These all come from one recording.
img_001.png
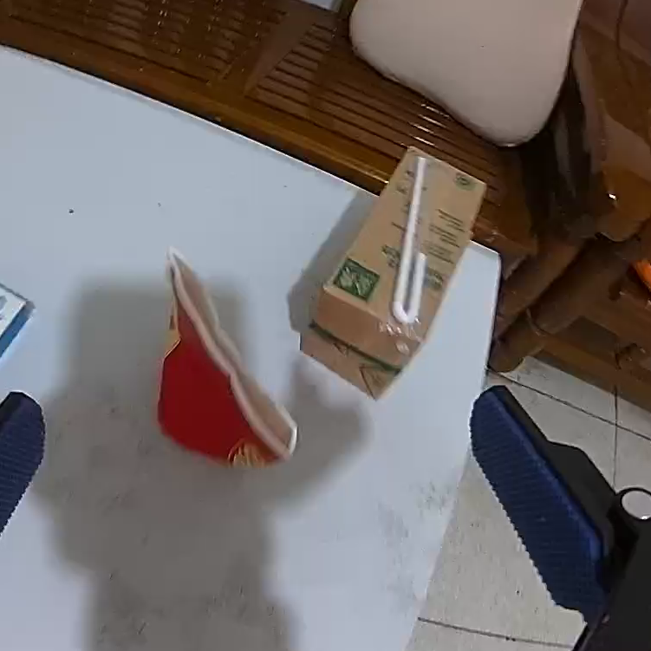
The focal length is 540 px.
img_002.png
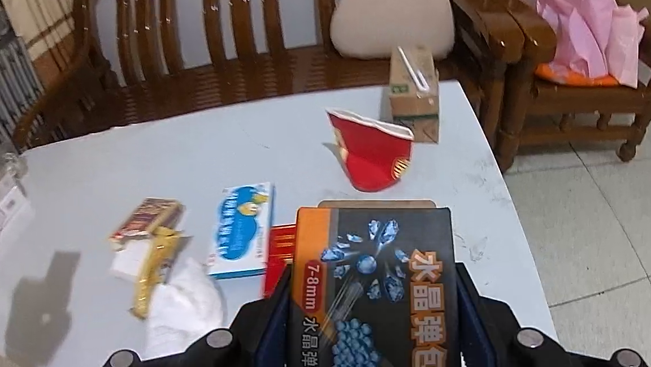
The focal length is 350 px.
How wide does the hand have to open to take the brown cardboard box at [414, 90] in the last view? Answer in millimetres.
56 millimetres
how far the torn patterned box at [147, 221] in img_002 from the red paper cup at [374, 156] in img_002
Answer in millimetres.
approx 268 millimetres
